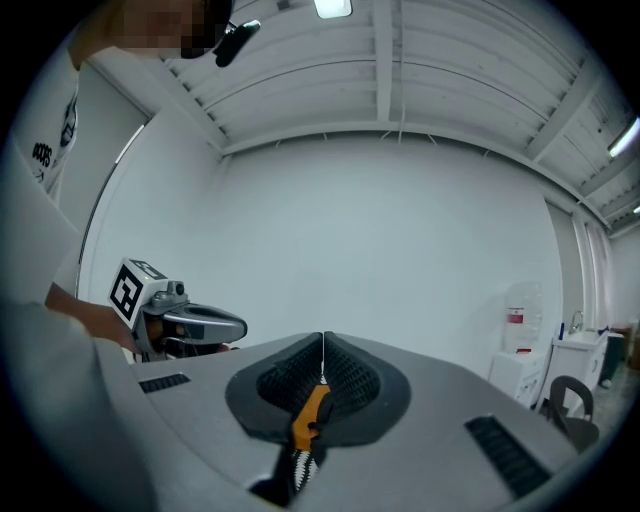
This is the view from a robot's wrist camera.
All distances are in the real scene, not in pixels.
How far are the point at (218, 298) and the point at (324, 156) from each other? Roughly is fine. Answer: Approximately 183 cm
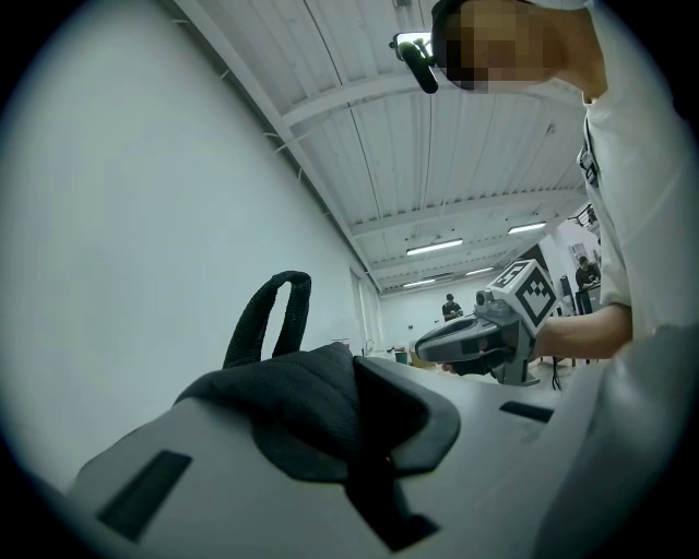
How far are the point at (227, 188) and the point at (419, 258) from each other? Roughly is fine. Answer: Approximately 455 cm
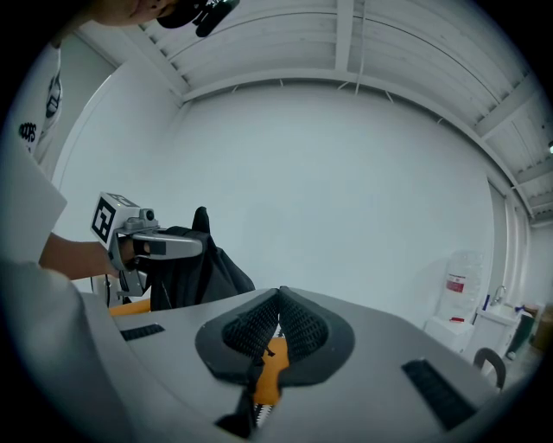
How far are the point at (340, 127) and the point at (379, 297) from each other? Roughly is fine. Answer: Approximately 134 cm
